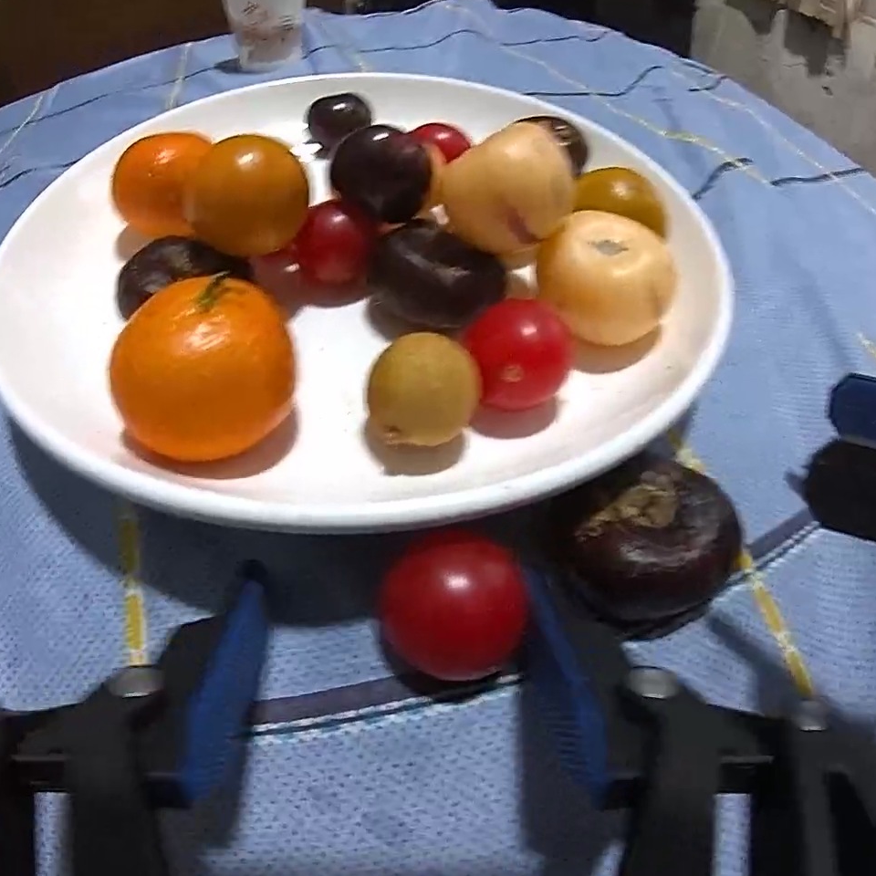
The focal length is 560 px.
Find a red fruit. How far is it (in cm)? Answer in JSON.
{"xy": [453, 599], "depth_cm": 10.1}
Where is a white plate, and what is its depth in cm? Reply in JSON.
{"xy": [46, 303], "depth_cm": 16.1}
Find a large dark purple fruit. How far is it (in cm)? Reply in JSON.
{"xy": [381, 167], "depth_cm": 14.9}
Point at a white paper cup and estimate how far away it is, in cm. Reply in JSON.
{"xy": [265, 6], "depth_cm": 33.7}
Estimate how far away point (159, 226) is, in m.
0.184
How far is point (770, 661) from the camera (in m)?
0.110
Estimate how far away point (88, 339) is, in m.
0.165
